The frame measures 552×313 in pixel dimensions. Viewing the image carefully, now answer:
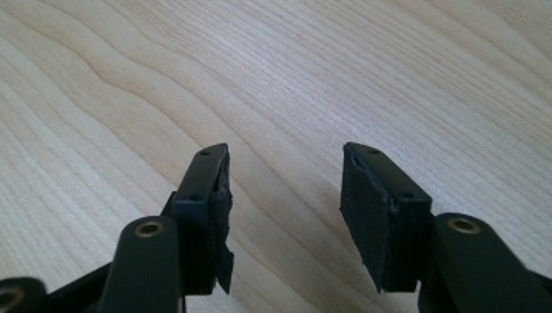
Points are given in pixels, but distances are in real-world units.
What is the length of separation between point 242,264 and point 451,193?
0.077m

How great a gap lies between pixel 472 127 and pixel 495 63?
3.0cm

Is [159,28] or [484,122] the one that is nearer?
[484,122]

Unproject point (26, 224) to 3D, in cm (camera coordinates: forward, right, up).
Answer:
(12.4, -9.6, -2.6)

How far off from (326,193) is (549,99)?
92 mm

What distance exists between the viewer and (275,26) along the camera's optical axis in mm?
146

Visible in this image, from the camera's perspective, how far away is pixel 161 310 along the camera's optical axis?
47 millimetres

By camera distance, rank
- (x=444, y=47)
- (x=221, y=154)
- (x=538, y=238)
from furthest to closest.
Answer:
(x=444, y=47) → (x=538, y=238) → (x=221, y=154)

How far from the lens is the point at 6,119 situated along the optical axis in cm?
13.8

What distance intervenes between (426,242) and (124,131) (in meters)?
0.116

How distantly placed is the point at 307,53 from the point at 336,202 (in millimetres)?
64

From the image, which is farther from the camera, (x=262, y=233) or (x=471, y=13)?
(x=471, y=13)

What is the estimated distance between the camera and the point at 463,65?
13.7 centimetres

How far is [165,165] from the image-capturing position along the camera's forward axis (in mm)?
129

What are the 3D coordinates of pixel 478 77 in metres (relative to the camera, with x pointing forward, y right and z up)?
(0.134, 0.080, 0.031)

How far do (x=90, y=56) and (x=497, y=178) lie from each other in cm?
17.3

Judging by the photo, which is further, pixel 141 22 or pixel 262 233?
pixel 141 22

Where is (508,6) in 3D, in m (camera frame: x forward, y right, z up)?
(0.144, 0.098, 0.063)

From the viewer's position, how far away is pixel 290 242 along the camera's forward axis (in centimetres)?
11.8

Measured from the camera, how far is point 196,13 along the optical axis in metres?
0.151

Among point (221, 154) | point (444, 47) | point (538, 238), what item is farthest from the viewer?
point (444, 47)

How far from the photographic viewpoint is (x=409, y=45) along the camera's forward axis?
14.0 cm

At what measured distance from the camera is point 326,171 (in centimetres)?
12.5
